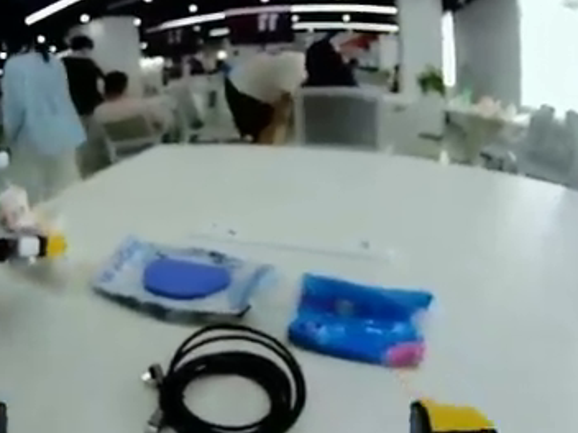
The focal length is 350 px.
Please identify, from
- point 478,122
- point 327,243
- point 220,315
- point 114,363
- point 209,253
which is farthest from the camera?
point 478,122

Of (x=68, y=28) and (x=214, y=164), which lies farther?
(x=68, y=28)

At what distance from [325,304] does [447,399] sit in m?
0.145

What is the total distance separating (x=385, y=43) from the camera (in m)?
4.982

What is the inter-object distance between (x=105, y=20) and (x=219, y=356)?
612.3 cm

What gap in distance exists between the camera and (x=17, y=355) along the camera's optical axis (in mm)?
247

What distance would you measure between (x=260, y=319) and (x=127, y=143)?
291.3 cm

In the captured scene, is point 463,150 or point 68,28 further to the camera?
point 68,28

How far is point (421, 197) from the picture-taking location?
25.77 inches

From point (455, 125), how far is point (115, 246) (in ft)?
11.539

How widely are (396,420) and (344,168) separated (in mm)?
654

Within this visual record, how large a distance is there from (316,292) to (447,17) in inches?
237.93

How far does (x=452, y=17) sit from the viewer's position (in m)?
4.577

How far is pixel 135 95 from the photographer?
8.808 feet

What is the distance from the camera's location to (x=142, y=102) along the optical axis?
2.692 m

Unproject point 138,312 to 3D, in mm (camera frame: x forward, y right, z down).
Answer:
(330, -155, 100)

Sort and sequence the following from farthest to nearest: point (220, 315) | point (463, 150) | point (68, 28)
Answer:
1. point (68, 28)
2. point (463, 150)
3. point (220, 315)

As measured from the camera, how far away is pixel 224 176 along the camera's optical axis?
765 millimetres

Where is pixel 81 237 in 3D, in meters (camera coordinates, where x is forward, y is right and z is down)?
(0.494, -0.335, 0.028)

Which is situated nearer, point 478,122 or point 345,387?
point 345,387

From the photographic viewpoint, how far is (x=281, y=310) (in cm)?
34.4

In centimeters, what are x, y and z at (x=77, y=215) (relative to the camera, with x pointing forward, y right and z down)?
(57.7, -39.8, -0.9)

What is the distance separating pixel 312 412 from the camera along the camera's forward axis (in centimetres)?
23.2
